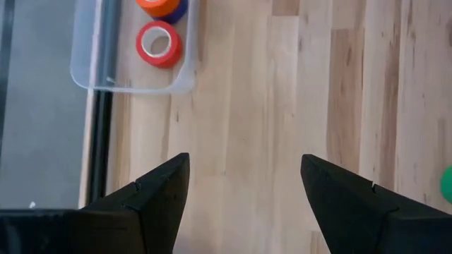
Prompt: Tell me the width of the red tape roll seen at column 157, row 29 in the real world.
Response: Probably around 2.6 inches.

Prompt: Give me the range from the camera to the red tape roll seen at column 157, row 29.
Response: The depth is 12.6 inches.

